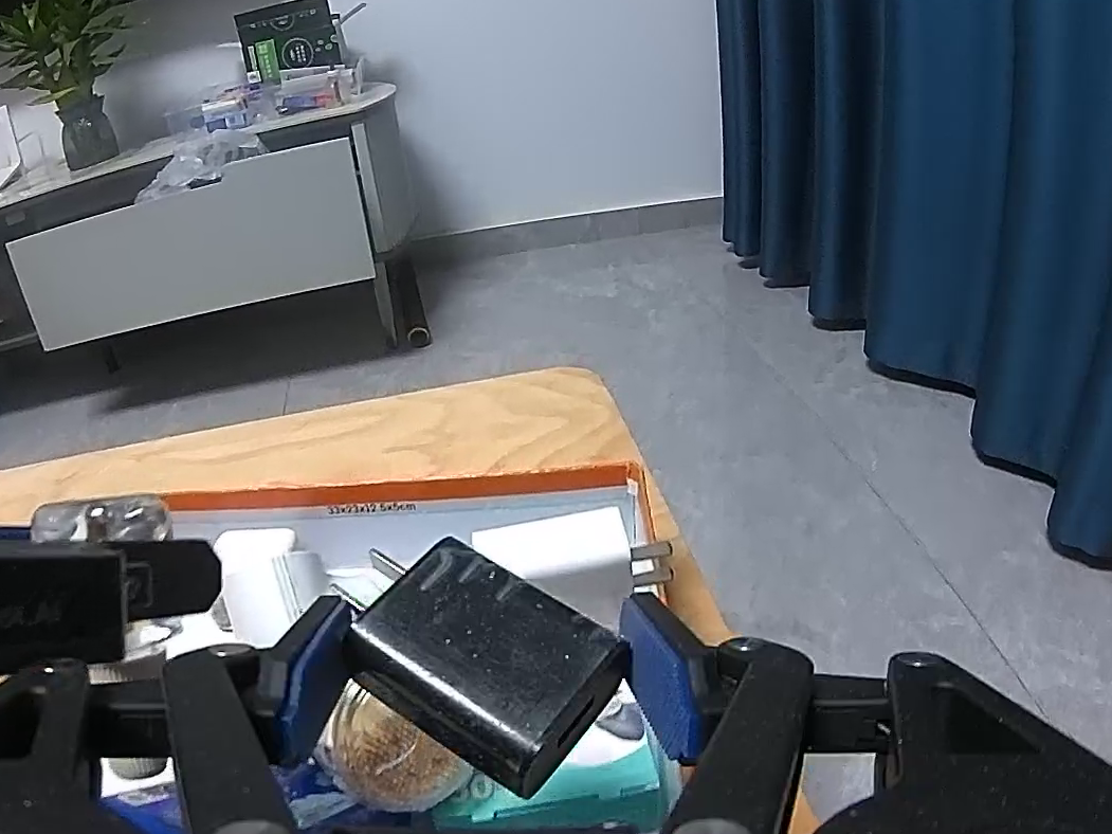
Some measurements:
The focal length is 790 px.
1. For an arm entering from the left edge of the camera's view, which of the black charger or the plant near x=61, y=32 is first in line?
the plant
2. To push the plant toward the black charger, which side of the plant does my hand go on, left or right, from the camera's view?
left
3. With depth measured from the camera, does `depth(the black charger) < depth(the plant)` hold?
yes
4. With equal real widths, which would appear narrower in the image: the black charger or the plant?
the plant
